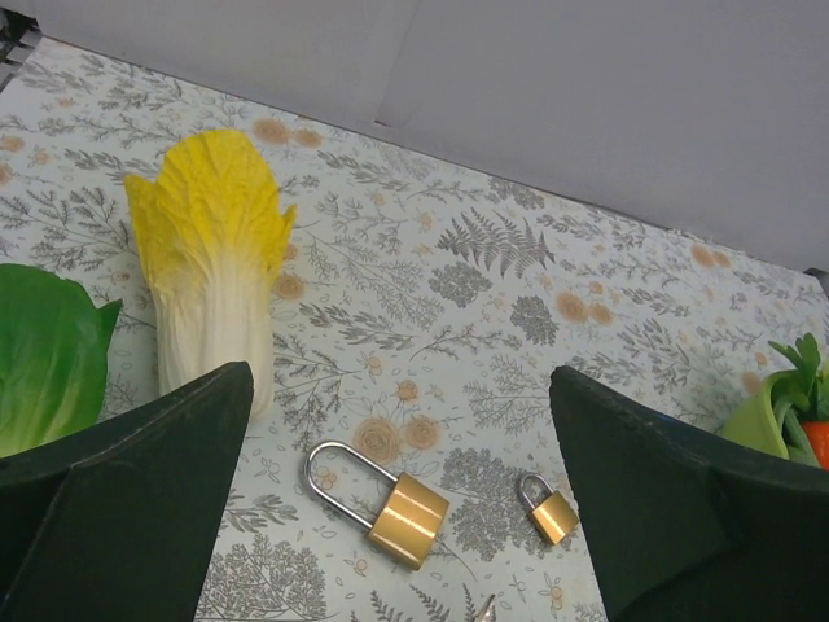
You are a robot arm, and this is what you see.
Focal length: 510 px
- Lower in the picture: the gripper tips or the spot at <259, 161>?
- the gripper tips
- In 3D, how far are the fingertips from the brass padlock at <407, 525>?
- 260 millimetres
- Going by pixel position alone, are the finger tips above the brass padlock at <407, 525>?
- yes
